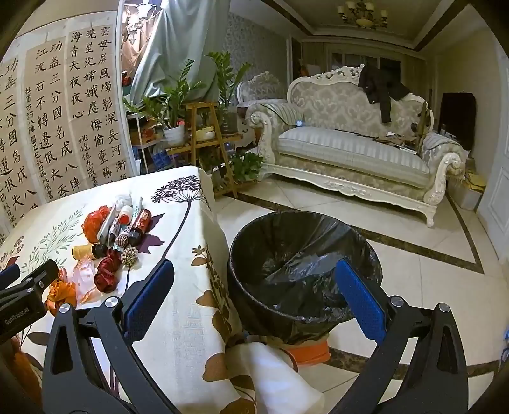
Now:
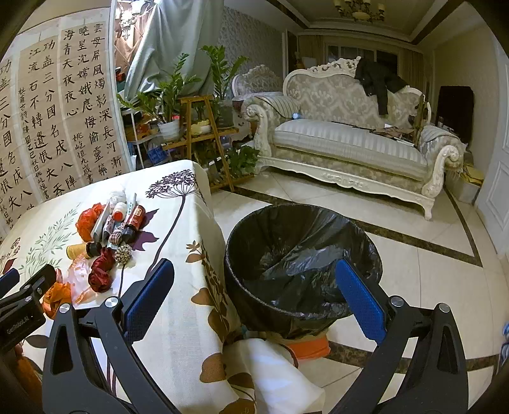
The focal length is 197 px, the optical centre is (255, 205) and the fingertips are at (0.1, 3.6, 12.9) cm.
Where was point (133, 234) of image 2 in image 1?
[139, 237]
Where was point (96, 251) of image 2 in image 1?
[102, 252]
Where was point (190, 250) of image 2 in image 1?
[195, 253]
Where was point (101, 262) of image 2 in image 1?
[107, 263]
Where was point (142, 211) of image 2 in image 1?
[148, 215]
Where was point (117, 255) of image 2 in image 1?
[123, 257]
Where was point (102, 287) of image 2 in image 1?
[108, 288]
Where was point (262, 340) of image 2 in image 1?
[263, 344]
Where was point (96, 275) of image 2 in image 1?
[102, 275]
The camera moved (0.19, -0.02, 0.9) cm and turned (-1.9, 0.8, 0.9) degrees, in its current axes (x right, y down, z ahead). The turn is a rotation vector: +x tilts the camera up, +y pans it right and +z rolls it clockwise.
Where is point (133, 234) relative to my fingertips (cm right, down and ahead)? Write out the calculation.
Same point in image 1: (139, 237)
Lens distortion: too large to triangulate
Depth by eye ≈ 24.9 cm
Right of the camera ≈ -18.1 cm
Down from the camera ≈ 4.2 cm
From the fingertips = (right, down, depth) − fingertips = (-18.1, 4.2, 24.9) − (0.1, 3.6, 12.9) = (-18.2, 0.6, 12.0) cm
Is that point where the fingertips would close? no
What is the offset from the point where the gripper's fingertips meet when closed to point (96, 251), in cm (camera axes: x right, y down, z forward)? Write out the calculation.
Same point in image 1: (102, 252)
Lens distortion: too large to triangulate
Depth by eye ≈ 21.6 cm
Right of the camera ≈ -23.8 cm
Down from the camera ≈ 6.8 cm
From the fingertips = (right, down, depth) − fingertips = (-23.8, 6.8, 21.6) − (0.1, 3.6, 12.9) = (-23.9, 3.2, 8.7) cm
Is that point where the fingertips would close? no
